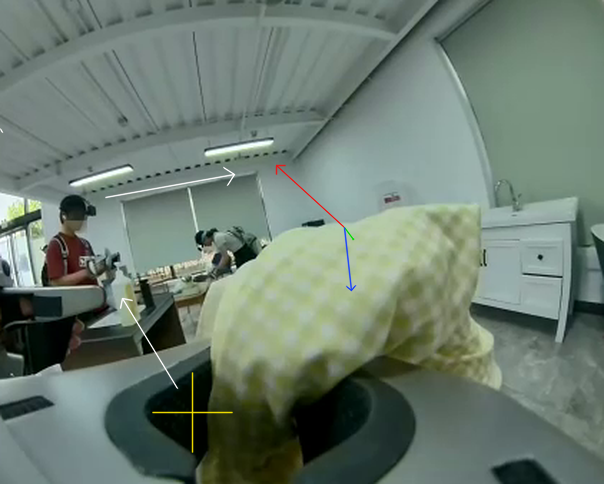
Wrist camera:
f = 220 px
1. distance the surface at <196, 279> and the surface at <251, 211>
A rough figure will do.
2.0 m
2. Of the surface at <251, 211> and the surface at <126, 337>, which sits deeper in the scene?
the surface at <251, 211>
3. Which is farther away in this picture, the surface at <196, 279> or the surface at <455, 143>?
the surface at <196, 279>
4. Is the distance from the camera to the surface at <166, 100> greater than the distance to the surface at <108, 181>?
no
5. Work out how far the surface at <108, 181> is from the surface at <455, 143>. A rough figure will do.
5.8 m
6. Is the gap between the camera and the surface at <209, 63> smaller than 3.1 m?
yes
